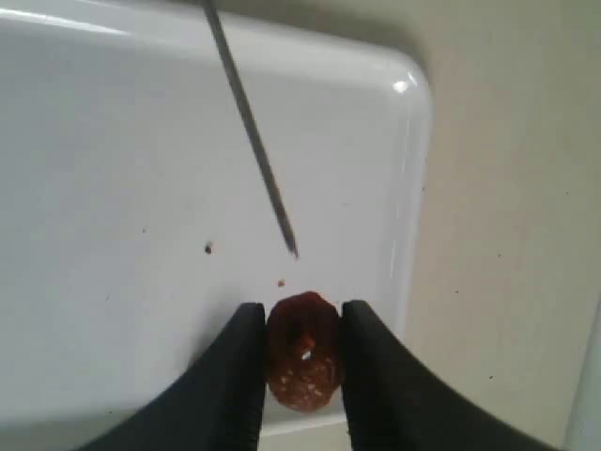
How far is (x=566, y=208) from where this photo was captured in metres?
0.315

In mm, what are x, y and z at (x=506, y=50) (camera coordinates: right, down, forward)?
(121, -91, 272)

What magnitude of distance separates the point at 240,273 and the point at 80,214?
75 mm

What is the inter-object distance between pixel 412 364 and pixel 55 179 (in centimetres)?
15.9

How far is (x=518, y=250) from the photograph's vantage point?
11.93 inches

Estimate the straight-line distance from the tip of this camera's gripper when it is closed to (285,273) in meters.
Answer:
0.114

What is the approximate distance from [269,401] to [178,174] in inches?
5.09

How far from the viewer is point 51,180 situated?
185mm

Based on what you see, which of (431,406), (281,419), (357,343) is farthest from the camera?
(281,419)

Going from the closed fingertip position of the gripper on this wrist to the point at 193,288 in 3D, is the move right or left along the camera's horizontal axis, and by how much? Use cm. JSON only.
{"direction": "left", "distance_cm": 5.0}

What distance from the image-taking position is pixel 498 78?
27.3 cm

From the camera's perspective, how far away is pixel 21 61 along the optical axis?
0.175m

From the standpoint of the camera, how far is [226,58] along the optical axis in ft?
0.671

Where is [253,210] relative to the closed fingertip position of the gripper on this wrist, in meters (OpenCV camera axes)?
(-0.023, -0.032, 0.101)

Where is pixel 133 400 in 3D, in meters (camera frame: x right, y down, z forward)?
(-0.075, 0.088, 0.213)

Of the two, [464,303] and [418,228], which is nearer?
[418,228]

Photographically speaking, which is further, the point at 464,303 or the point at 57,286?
the point at 464,303

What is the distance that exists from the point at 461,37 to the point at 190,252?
186mm

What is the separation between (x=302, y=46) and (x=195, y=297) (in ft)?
0.414

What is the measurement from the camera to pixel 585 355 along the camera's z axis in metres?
0.351

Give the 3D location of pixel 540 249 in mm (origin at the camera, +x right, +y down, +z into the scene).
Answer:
(161, 29, 311)

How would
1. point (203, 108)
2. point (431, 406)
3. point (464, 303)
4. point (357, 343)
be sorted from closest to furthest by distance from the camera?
point (431, 406) < point (357, 343) < point (203, 108) < point (464, 303)

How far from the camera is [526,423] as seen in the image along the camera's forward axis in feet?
1.119

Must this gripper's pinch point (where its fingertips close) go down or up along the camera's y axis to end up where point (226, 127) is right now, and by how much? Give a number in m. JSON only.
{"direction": "up", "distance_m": 0.070}

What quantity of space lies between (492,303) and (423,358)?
60 millimetres

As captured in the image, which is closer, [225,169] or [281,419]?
[225,169]

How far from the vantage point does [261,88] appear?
0.214 m
